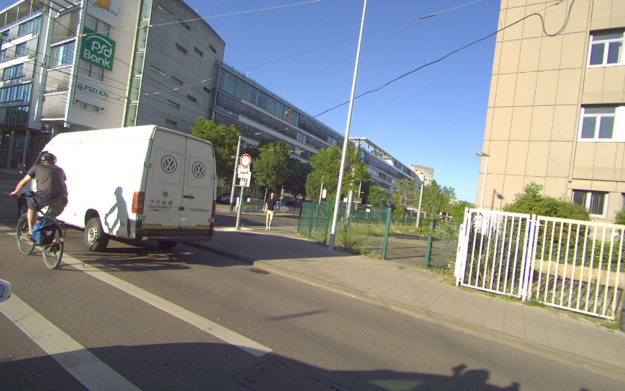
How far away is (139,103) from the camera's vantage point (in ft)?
129

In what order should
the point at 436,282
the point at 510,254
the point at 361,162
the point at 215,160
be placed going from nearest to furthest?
1. the point at 215,160
2. the point at 510,254
3. the point at 436,282
4. the point at 361,162

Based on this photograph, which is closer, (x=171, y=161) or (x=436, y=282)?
(x=171, y=161)

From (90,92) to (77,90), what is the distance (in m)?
1.26

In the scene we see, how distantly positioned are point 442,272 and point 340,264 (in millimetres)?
3302

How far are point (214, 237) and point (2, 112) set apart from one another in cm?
6544

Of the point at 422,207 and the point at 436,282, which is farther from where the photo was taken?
the point at 422,207

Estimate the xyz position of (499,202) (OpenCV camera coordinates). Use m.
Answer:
(12.98, -0.10, 22.51)

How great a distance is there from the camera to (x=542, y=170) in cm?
2136

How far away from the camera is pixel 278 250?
32.1 ft

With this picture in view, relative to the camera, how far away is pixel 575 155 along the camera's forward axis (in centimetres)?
2060

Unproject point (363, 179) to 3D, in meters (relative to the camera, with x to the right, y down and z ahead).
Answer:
(2.76, -1.31, 17.87)

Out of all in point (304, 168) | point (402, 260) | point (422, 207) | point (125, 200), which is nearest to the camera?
point (125, 200)

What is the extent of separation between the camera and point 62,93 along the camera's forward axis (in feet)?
130

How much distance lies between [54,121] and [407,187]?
43006mm

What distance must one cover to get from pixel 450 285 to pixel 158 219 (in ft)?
22.9

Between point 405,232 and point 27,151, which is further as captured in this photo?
point 27,151

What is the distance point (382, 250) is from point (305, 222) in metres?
4.16

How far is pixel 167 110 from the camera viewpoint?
1681 inches

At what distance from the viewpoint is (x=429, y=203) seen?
43.0 meters

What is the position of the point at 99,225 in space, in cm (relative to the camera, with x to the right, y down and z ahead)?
(-435, 41, 650)

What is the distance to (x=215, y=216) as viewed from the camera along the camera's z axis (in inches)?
279

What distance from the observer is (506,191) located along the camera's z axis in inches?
880
